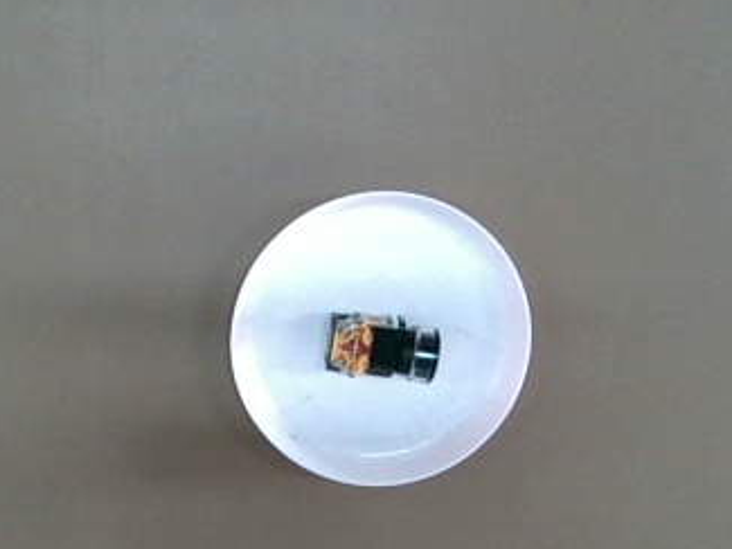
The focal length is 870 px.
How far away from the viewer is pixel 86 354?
532 mm

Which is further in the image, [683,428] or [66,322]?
[683,428]

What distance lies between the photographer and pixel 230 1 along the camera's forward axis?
518mm

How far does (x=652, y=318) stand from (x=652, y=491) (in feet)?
0.39

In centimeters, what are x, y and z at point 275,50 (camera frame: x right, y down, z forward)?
(-5.5, -13.3, 52.5)

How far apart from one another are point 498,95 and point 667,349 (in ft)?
0.65

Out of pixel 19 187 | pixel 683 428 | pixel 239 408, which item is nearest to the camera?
pixel 19 187

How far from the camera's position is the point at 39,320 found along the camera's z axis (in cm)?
52.6

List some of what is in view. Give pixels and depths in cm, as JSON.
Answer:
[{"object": "orange switch", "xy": [381, 352], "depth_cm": 52.6}, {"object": "white plate", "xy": [316, 424], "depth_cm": 55.2}]

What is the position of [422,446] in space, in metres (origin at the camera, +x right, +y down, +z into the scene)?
(0.035, 0.111, 0.563)

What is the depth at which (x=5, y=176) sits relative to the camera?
51.2 cm

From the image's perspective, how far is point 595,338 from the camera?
0.58 metres

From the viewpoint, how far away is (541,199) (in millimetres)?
559

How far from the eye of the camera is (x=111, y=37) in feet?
1.68

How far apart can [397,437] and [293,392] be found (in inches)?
2.89

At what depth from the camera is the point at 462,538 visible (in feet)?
1.91

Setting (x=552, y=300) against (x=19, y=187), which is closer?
(x=19, y=187)

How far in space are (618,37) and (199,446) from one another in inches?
14.26
